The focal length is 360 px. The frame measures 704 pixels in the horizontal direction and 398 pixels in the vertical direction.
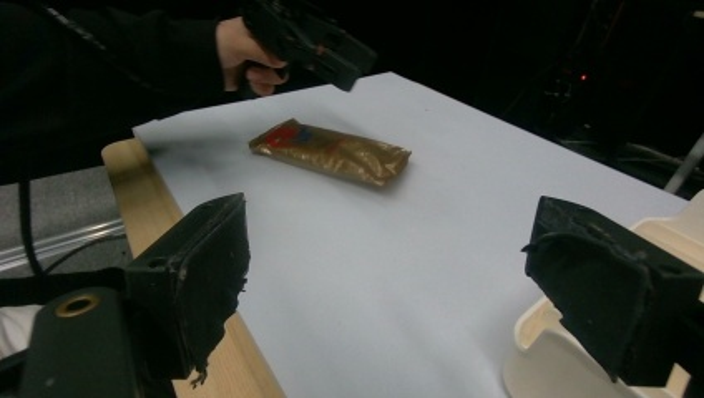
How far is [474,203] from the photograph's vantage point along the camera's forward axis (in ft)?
1.334

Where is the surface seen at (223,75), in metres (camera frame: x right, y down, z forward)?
(-0.138, -0.133, 0.387)

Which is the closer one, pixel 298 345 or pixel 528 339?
pixel 528 339

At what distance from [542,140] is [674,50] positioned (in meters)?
1.503

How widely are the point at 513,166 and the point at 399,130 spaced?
0.170 meters

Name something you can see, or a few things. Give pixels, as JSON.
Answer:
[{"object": "cream tray", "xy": [573, 349]}]

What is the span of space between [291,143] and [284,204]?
9.8cm

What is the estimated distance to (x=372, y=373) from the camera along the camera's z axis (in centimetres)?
24.4

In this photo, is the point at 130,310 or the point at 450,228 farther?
the point at 450,228

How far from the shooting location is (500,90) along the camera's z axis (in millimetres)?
1620

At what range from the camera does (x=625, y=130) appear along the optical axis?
174.7 centimetres

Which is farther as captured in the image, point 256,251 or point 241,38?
point 241,38

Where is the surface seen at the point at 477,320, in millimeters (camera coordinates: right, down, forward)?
(98, 96, 281)

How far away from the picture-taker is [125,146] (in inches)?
19.48

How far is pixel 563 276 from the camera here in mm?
83

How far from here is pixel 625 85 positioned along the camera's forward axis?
181.8cm

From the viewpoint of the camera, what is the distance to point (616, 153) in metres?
1.779

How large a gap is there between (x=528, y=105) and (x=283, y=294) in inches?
66.12
